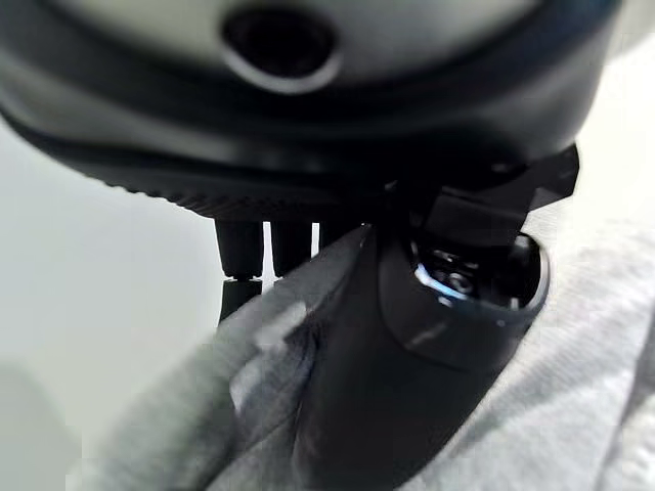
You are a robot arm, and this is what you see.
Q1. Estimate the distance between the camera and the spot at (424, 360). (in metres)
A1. 0.071 m

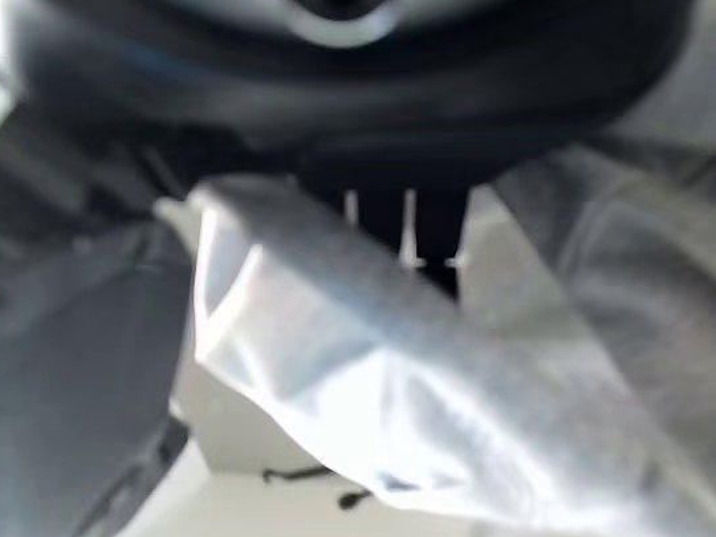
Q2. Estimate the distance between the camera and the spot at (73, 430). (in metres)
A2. 0.062 m

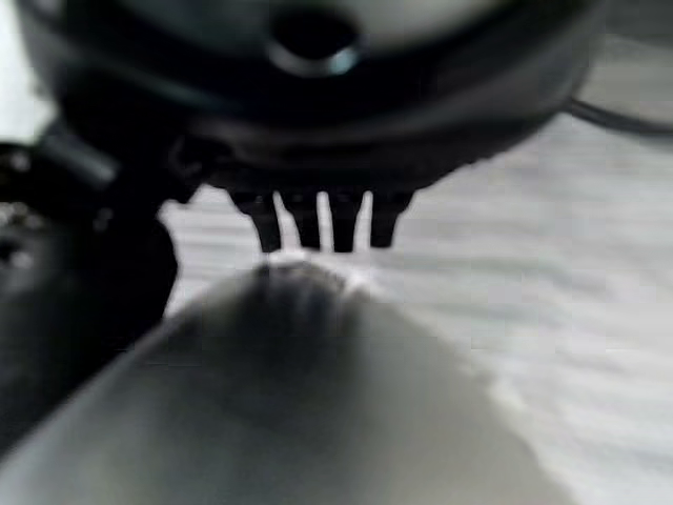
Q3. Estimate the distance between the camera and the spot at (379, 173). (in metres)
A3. 0.071 m

